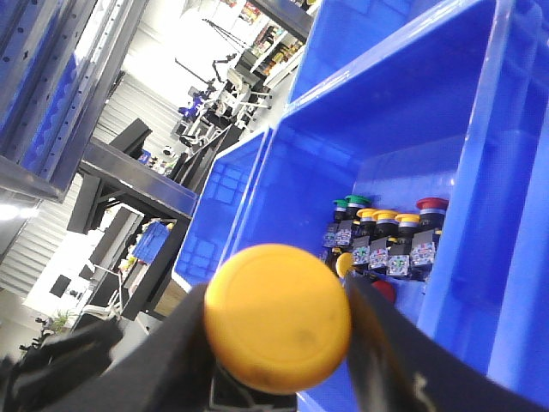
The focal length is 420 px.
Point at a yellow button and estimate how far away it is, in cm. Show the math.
Position in the image: (277, 313)
Edges: (277, 245), (277, 393)
Size in the image = 393 − 245 = 148 px
Actual size ≈ 3.5 cm
Distance = focal length × actual size / size in the image = 420 × 3.5 / 148 = 9.9 cm
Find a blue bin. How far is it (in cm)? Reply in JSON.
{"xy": [207, 245], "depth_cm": 107.5}
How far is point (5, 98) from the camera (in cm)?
50.0
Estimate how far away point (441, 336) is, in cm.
22.6
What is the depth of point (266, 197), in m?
0.637
